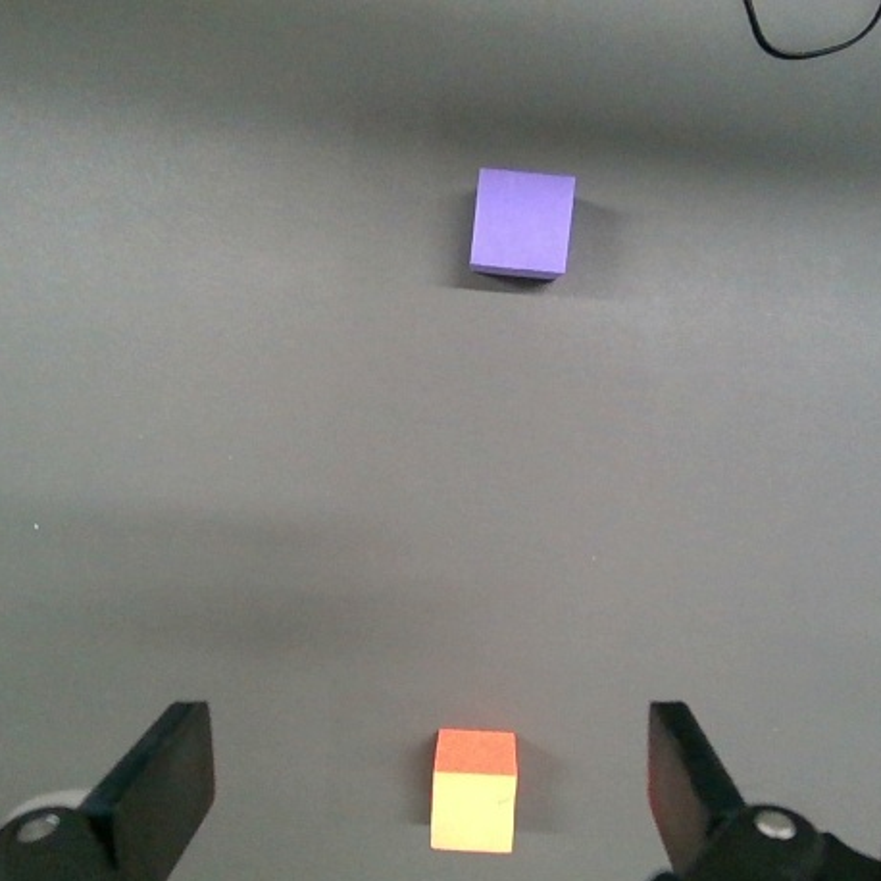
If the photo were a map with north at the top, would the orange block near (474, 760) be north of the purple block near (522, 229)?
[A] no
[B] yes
[A] no
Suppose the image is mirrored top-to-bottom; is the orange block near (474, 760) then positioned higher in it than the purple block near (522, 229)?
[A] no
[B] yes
[B] yes
